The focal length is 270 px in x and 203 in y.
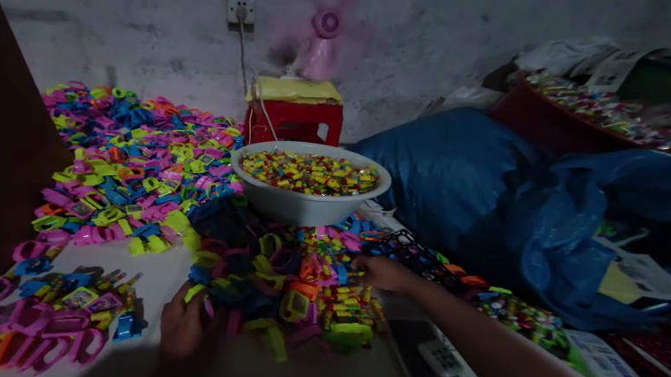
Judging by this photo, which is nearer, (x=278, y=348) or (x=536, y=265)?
(x=278, y=348)

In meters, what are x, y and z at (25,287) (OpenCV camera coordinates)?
(-0.491, 0.209, 0.314)

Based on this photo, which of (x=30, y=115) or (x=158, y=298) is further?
(x=30, y=115)

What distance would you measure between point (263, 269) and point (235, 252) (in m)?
0.08

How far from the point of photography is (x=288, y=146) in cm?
73.4

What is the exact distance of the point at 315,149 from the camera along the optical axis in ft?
2.42

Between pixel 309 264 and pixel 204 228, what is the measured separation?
0.806ft

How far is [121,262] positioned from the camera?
0.44 meters

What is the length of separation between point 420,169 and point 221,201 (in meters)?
0.48

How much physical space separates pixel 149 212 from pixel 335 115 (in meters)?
0.65

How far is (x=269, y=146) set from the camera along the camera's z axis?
720 mm

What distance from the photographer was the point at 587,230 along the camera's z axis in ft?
1.66

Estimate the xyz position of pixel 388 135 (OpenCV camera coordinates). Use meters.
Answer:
(0.144, -0.203, 0.902)

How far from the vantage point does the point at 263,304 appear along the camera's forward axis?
0.40m

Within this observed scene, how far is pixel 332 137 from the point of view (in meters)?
0.93

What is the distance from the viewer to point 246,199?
61.1cm

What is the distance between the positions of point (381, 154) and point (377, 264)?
46.6cm

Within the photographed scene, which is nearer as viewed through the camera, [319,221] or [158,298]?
[158,298]

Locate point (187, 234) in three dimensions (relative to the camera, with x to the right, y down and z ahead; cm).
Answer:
(-31.0, 12.8, 51.5)

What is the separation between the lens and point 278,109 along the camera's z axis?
81.9 centimetres

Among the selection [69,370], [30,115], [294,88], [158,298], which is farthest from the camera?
[294,88]

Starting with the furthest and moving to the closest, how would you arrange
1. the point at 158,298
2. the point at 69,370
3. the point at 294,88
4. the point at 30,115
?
the point at 294,88 → the point at 30,115 → the point at 158,298 → the point at 69,370

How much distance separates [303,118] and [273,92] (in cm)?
13.0
